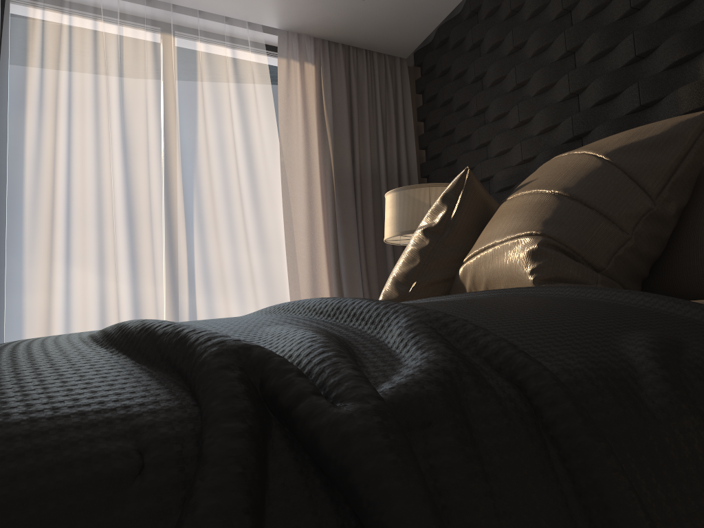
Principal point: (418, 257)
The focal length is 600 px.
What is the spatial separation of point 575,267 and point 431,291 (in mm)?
515

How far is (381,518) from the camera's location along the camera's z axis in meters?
0.23

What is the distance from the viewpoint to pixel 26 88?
3.04 m

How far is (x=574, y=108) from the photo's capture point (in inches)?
108

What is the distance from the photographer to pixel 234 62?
145 inches

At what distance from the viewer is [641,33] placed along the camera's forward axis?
2.33 m

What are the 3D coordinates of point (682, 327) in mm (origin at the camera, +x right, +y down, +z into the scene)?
(209, 55, 479)

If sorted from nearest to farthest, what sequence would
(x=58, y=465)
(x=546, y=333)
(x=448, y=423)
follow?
(x=58, y=465)
(x=448, y=423)
(x=546, y=333)

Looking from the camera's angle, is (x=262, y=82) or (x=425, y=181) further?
(x=425, y=181)

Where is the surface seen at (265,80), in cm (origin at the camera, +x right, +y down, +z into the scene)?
(-95, -111, 377)

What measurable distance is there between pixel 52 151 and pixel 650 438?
3410 mm

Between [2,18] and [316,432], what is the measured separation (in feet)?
12.7

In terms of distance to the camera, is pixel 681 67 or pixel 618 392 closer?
pixel 618 392

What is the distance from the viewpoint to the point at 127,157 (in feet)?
10.7

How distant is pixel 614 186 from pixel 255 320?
0.88 m

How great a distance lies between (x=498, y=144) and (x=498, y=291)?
8.40 ft

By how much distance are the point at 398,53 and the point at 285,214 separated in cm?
146

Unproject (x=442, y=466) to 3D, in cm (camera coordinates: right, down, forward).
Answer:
(1, 10, 28)

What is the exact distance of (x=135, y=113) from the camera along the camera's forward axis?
3267 mm

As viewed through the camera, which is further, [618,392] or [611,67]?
[611,67]

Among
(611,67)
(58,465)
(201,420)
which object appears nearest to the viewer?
(58,465)

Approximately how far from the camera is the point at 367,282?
152 inches

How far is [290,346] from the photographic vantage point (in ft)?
1.17
